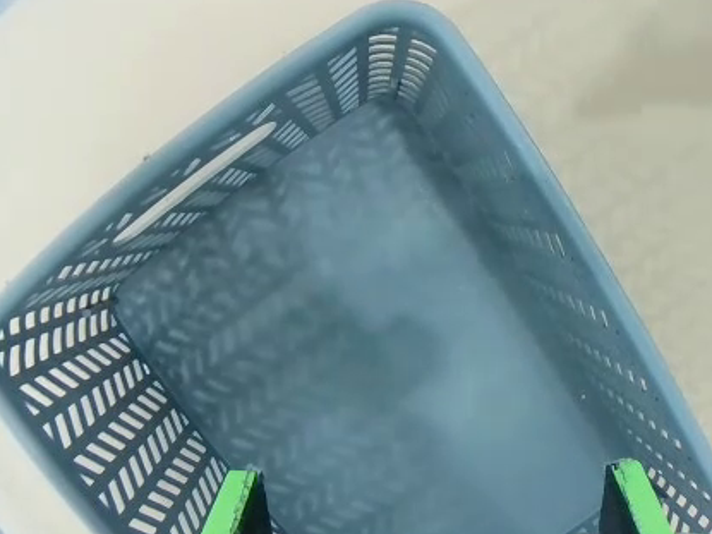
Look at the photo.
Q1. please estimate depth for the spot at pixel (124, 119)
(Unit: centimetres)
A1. About 32.6 cm

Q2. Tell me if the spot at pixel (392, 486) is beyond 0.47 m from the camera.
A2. No

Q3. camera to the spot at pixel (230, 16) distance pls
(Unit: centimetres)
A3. About 31.8 cm

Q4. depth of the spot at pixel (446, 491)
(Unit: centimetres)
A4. About 34.8 cm

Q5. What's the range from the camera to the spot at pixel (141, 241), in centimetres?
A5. About 27.6 cm

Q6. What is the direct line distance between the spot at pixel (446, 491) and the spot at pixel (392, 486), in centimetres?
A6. About 3.3 cm

